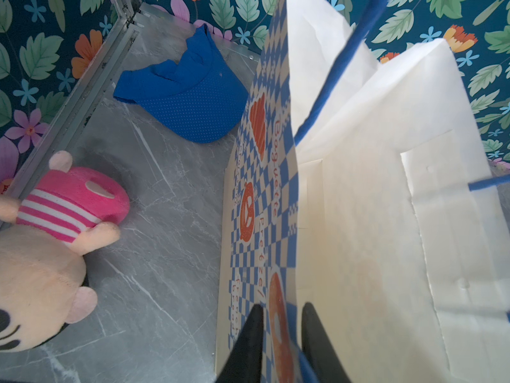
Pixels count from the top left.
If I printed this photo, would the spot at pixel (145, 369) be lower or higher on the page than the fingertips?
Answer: lower
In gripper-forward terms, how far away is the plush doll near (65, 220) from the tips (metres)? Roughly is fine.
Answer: 0.13
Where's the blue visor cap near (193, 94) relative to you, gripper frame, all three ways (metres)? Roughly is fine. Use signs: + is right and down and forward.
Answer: [-0.14, -0.07, 0.31]
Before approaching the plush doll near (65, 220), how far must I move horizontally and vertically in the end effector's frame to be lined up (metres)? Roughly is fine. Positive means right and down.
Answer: [-0.23, 0.04]
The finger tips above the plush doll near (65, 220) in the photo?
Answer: no
